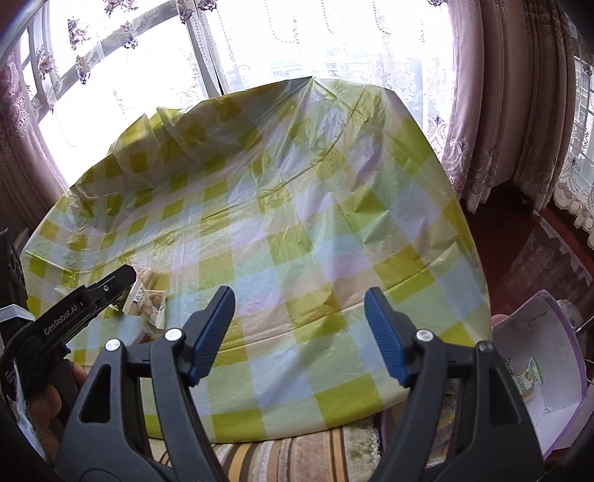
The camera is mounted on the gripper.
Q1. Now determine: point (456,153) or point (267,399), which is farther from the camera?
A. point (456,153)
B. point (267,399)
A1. A

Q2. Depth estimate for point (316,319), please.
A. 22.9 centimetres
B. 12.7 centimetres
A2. A

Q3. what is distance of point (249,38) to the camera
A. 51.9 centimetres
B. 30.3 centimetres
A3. A

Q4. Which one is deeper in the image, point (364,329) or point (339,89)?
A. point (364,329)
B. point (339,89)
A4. B

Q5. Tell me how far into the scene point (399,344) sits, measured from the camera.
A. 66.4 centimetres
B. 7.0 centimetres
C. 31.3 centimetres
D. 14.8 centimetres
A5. B

